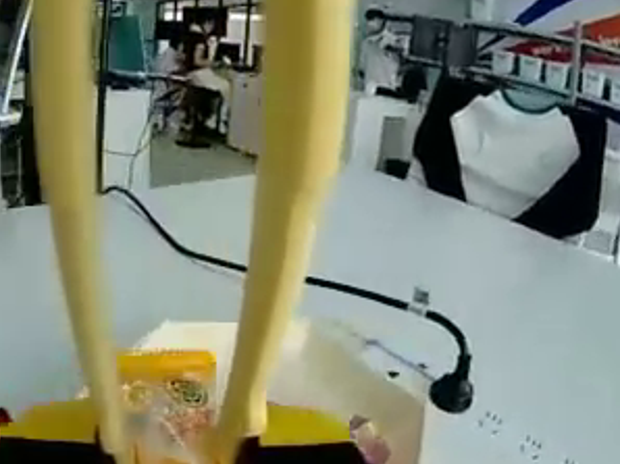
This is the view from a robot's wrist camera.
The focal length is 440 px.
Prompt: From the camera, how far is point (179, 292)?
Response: 15.7 inches

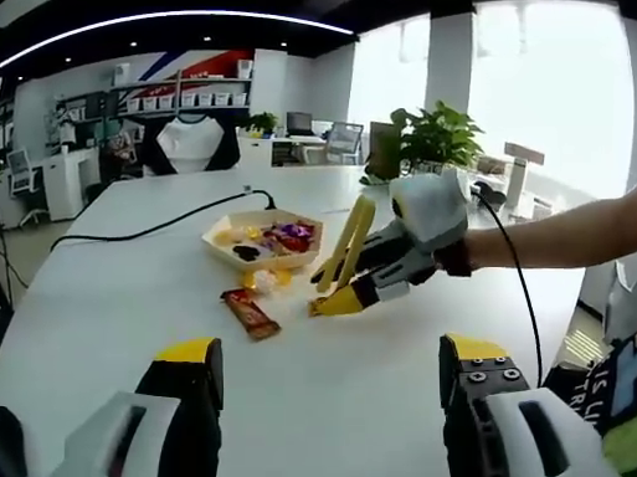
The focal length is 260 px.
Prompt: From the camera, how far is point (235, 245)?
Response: 17.1 inches

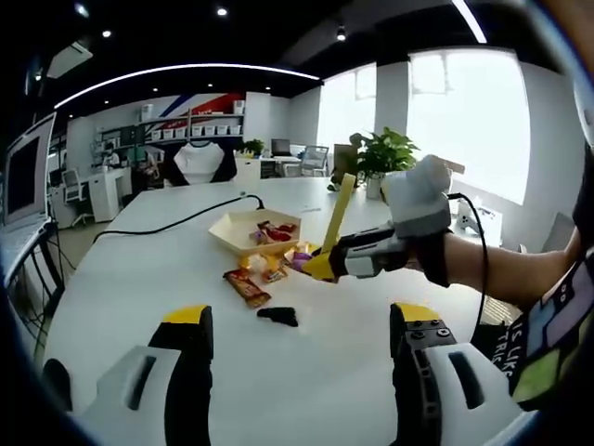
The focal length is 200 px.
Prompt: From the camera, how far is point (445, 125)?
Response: 66.7 inches

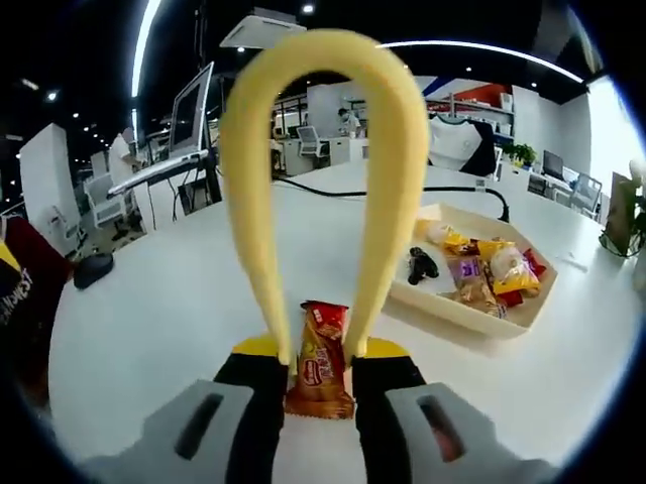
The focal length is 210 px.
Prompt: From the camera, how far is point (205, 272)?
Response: 8.1 inches

